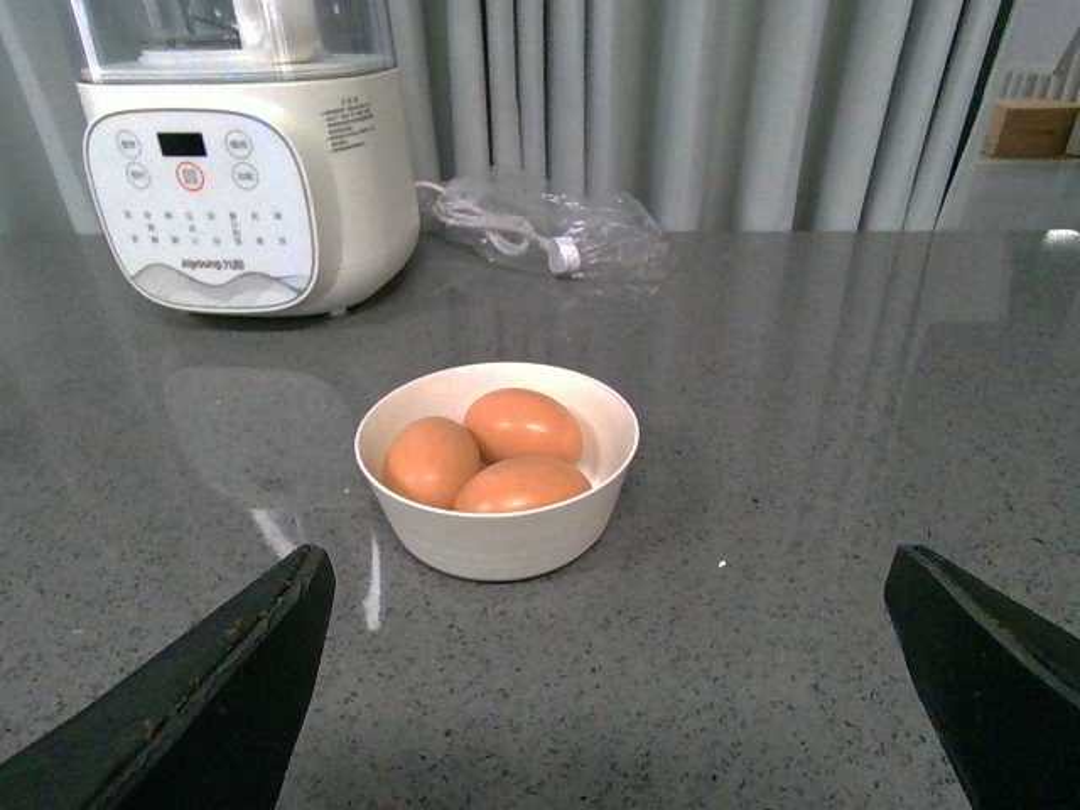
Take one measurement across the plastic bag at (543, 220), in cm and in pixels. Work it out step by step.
Real size ≈ 6.6 cm
Opposite edges: (534, 268), (549, 194)
Size in pixels = √((549 - 534)² + (268 - 194)²) = 76 px
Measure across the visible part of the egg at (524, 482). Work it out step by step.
Real size ≈ 5.0 cm
Opposite edges: (457, 496), (579, 471)
Size in pixels = √((579 - 457)² + (496 - 471)²) = 125 px
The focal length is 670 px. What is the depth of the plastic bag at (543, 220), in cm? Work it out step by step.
Depth = focal length × real size / size in pixels = 670 × 6.6 / 76 = 58.2 cm
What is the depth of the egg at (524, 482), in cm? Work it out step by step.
Depth = focal length × real size / size in pixels = 670 × 5.0 / 125 = 26.8 cm
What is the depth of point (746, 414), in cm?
38.3
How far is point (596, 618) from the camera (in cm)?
25.4
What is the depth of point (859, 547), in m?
0.285
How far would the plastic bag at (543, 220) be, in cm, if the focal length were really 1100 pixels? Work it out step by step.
Depth = focal length × real size / size in pixels = 1100 × 6.6 / 76 = 95.5 cm
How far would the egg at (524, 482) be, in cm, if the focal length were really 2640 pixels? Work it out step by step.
Depth = focal length × real size / size in pixels = 2640 × 5.0 / 125 = 105.6 cm
